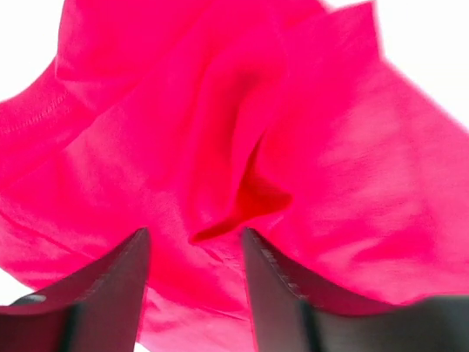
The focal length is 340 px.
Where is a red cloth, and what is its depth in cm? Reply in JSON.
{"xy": [196, 111], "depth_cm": 18.7}
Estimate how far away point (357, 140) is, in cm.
18.4
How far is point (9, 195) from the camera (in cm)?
21.1
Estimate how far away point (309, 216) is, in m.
0.194
